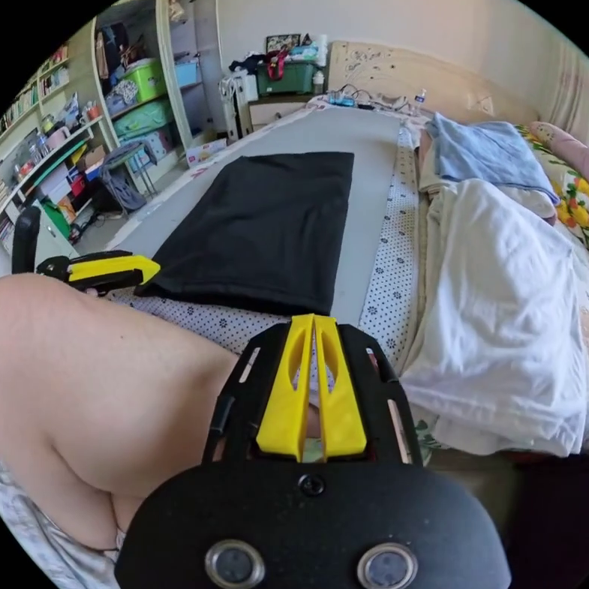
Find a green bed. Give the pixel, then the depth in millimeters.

green bed not found

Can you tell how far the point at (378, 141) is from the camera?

1008 millimetres

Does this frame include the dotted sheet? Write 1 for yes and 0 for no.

1

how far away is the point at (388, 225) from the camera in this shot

551 millimetres

